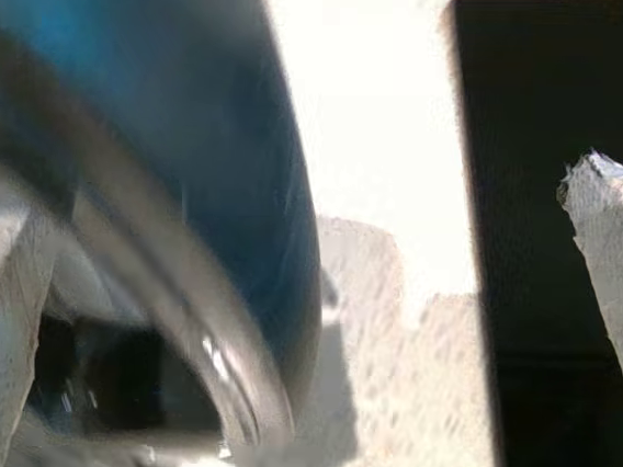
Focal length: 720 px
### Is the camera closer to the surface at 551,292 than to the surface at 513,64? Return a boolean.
True

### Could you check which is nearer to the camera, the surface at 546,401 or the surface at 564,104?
surface at 546,401

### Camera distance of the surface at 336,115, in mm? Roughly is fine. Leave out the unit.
309

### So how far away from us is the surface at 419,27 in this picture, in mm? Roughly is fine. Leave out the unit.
331

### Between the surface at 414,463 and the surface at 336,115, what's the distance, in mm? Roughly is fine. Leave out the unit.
145

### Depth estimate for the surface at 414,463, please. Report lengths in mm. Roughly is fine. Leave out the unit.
247

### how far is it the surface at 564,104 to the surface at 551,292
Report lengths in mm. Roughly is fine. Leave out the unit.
88

